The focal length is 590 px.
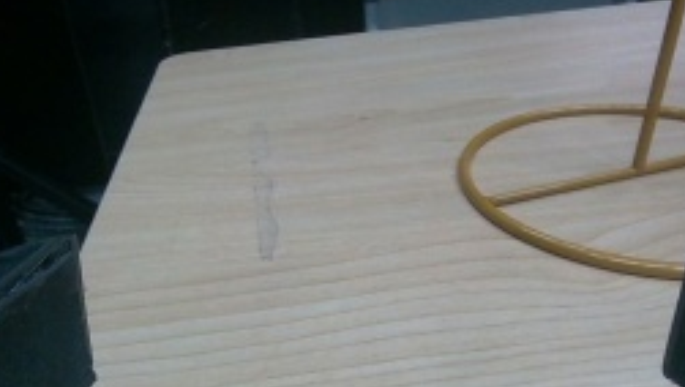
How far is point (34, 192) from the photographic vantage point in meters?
1.253

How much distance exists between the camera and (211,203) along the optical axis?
11.09 inches

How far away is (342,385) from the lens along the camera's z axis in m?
0.174

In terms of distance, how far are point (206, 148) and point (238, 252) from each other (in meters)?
0.115

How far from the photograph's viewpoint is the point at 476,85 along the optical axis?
39.9 centimetres

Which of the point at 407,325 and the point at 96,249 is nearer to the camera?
the point at 407,325

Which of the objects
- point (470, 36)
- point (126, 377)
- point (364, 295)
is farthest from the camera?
point (470, 36)

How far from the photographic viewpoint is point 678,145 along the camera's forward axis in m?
0.300

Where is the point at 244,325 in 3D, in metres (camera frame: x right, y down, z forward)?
(-0.034, 0.046, 0.201)

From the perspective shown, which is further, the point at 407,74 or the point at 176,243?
the point at 407,74

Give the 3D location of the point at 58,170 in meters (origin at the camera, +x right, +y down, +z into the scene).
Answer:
(-0.665, -0.054, 1.371)

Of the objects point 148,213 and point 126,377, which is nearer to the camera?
point 126,377

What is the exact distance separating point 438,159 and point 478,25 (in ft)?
0.895

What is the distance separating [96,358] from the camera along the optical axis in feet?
0.628

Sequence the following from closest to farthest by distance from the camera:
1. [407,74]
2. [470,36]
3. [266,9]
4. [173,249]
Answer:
[173,249]
[407,74]
[470,36]
[266,9]

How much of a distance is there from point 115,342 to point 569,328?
15.1 centimetres

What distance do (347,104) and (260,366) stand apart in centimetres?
23.3

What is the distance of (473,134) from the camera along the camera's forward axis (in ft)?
1.088

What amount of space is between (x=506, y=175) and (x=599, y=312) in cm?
10.0

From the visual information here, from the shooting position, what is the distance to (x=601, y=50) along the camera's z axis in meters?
0.450

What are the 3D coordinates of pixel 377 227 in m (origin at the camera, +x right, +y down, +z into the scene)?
(0.015, 0.015, 0.252)

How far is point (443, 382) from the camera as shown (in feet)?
0.566

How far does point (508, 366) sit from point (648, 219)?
0.107 m
